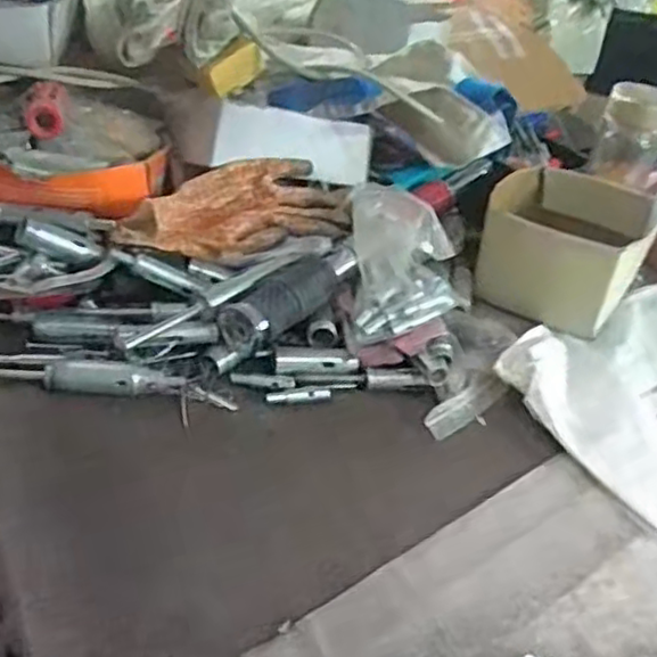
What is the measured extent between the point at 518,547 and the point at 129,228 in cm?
37.6

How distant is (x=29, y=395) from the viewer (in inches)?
20.50

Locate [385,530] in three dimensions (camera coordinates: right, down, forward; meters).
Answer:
(0.037, 0.132, 0.491)

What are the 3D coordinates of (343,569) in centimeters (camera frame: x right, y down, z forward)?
(0.9, 14.7, 45.7)

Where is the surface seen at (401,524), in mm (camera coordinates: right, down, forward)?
(48, 130, 497)

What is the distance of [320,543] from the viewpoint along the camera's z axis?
1.537ft

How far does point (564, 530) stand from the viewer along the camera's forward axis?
51.6 centimetres

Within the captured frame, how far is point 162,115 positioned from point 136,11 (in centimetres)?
9.6

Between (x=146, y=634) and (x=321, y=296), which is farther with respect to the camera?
(x=321, y=296)

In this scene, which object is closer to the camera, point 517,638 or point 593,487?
point 517,638

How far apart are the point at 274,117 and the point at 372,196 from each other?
11.3 cm

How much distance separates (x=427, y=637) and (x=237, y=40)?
0.49 meters

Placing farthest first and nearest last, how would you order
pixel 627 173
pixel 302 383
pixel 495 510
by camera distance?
pixel 627 173 > pixel 302 383 > pixel 495 510

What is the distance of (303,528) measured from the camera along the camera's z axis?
47.8cm

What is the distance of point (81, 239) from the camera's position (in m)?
0.58

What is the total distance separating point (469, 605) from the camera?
0.46 metres

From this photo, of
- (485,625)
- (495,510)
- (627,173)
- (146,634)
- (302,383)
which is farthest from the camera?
(627,173)

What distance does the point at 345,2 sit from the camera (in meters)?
0.79

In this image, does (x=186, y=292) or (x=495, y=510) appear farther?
(x=186, y=292)

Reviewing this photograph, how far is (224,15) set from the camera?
0.61 metres

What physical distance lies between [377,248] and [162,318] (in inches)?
7.92

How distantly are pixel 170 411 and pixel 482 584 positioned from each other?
24.1 cm

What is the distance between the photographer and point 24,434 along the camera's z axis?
0.49 meters
